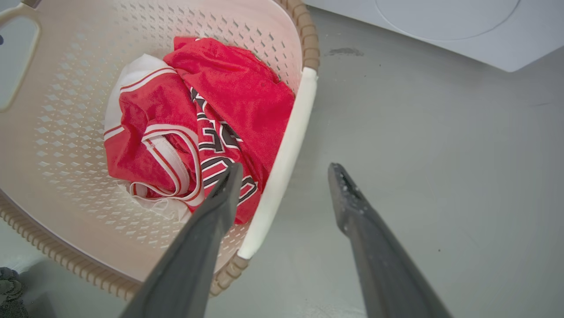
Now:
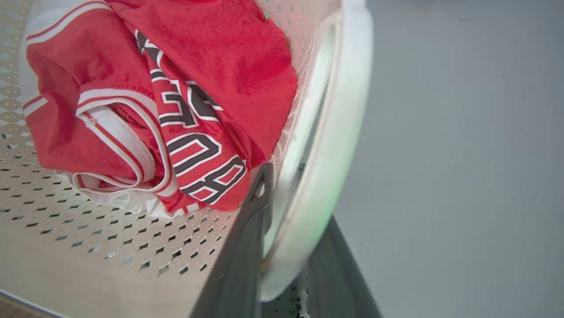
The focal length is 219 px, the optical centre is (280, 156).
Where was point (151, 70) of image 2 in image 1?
moved
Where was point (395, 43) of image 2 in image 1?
[447, 139]
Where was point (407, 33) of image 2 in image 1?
[464, 125]
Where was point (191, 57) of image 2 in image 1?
moved
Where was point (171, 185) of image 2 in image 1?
moved
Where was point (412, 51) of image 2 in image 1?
[473, 150]
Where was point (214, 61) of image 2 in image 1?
moved
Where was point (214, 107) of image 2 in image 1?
moved
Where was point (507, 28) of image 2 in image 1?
out of view
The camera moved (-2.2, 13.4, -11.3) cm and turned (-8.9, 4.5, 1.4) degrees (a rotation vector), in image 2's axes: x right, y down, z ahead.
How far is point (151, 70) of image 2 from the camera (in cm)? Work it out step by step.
Match in image 1: it moved, so can't triangulate
Estimated depth: about 16.3 cm
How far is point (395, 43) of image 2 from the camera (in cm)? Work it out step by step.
Match in image 1: (447, 139)
Lens distortion: small
With the camera's turn undone = (447, 139) rotated by (8.9, -4.5, -1.4) degrees = (424, 102)
Shift in y = 102 - 43 = 59 px
Pixels from centre = 102 - 156 = -54 px
Depth = (focal length * move down - pixels from centre * move ahead) / shift = (219 * 13.4 - (-54) * (-11.3)) / 59 = (2934.6 - 610.2) / 59 = 2324.4 / 59 = 39.4 cm
